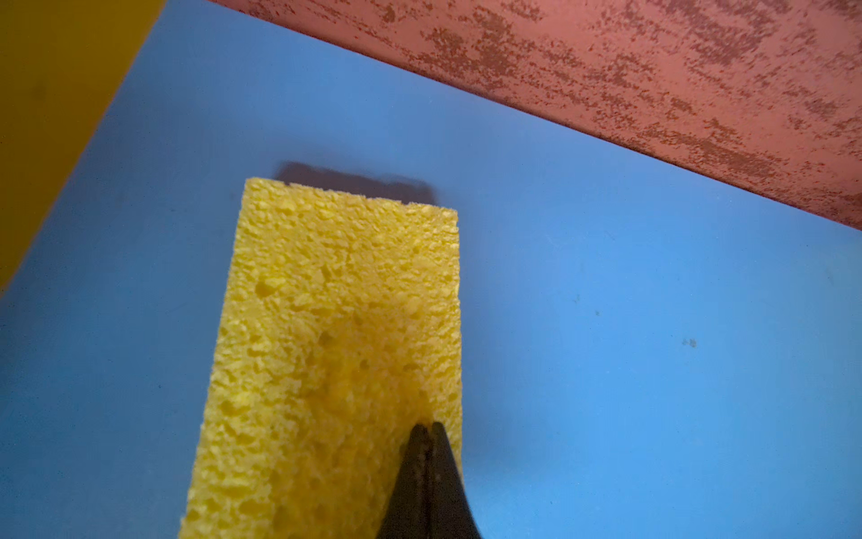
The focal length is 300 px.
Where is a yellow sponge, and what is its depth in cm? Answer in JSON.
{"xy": [336, 327], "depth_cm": 9.3}
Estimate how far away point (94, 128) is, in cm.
10.9
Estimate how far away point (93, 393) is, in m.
0.089
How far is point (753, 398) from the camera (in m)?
0.155
